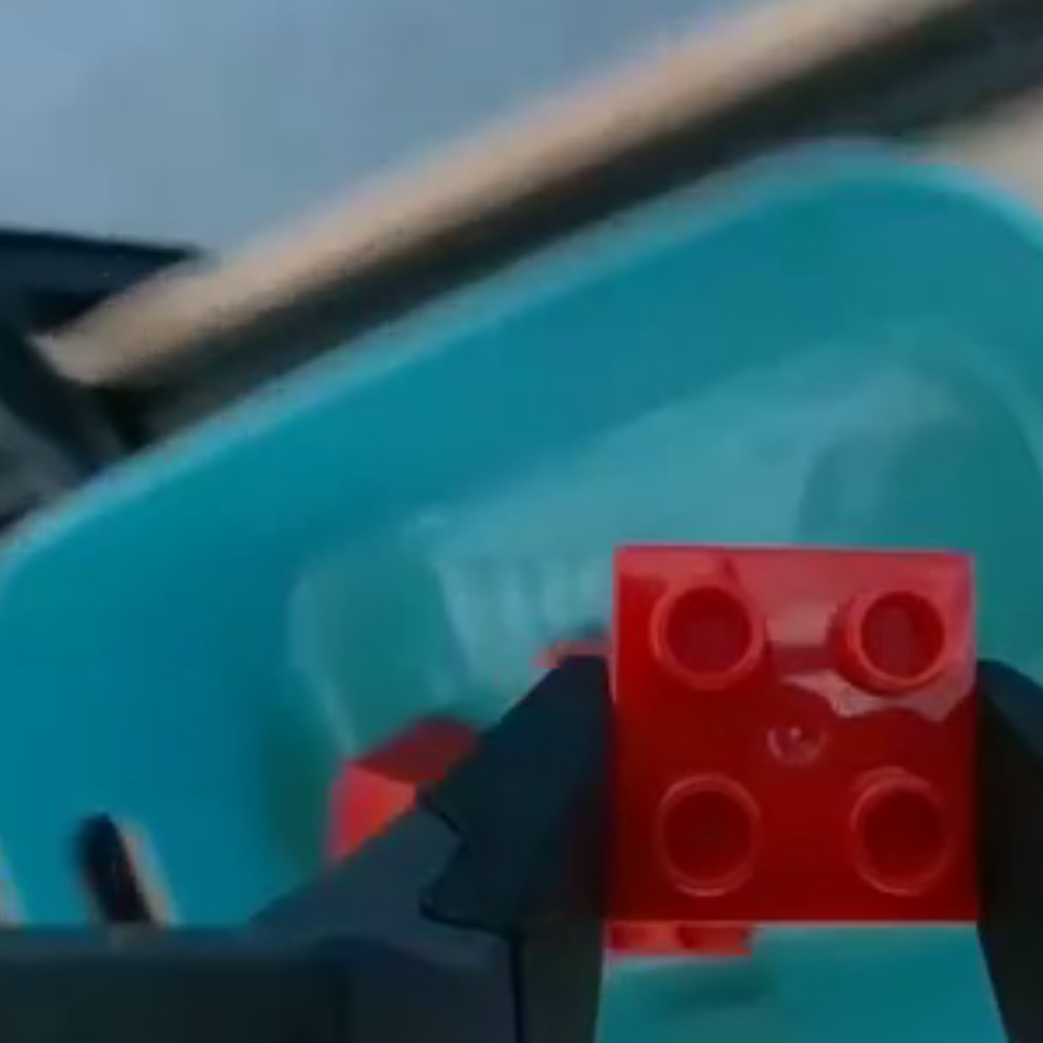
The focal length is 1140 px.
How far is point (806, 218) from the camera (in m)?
0.157
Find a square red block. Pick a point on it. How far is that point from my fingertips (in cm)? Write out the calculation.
Where the fingertips would meet: pixel (782, 724), depth: about 11.0 cm
Square red block: pixel (796, 754), depth: about 9.1 cm
Ahead = object depth - fingertip depth = 9.1 - 11.0 = -1.9 cm
Right of the fingertips: about -0.1 cm
Down from the fingertips: about -0.1 cm
Straight-line distance = sqrt(ahead^2 + right^2 + down^2) = sqrt((-1.9)^2 + (-0.1)^2 + (-0.1)^2) = 1.9 cm
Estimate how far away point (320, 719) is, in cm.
27.2
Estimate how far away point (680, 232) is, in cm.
15.4
